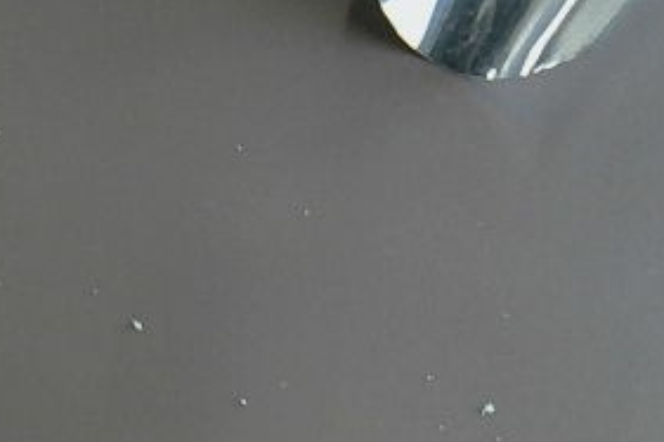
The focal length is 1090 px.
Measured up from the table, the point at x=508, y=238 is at 0 mm.
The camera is 310 mm above the table.
